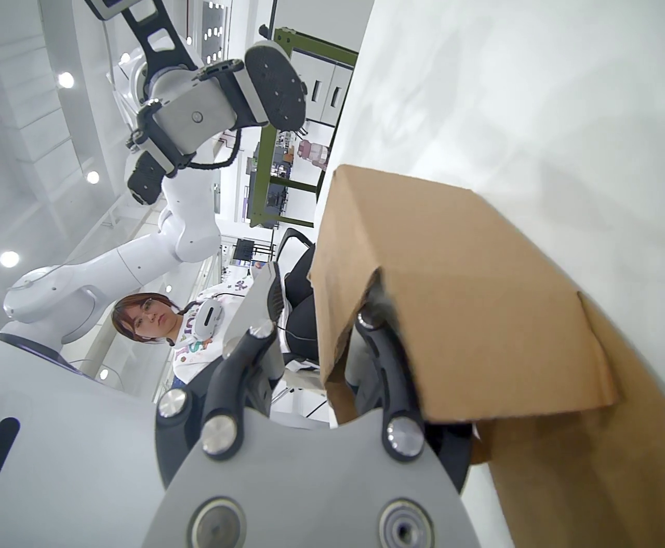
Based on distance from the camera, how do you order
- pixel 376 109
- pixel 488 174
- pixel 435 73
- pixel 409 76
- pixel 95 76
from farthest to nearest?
pixel 95 76
pixel 376 109
pixel 409 76
pixel 435 73
pixel 488 174

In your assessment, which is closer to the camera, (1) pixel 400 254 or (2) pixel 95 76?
(1) pixel 400 254

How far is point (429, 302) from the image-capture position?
7.4 centimetres

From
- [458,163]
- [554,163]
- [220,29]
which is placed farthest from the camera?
[220,29]

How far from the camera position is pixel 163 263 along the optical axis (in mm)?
481

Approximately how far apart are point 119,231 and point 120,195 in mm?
692

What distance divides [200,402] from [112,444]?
434 millimetres

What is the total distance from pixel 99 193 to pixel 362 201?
6.203 m

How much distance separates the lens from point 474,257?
9.0 cm

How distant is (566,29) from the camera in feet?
0.314

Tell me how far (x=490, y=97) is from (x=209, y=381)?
0.196 metres

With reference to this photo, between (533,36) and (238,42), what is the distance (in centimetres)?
651.3

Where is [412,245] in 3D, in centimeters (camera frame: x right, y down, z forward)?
(2.9, -0.5, 9.0)

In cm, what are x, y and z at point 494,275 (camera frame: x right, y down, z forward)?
(5.7, 0.6, 8.5)

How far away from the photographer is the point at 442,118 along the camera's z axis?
180 millimetres

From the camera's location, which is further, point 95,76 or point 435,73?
point 95,76

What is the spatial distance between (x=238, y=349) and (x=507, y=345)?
83mm

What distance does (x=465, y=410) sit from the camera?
61 millimetres

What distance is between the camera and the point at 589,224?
0.282 feet

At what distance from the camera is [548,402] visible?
0.064 metres

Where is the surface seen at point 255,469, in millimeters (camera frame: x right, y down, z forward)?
(-17, 48, 53)

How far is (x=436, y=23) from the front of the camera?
19.5 centimetres

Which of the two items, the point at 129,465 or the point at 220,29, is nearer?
the point at 129,465
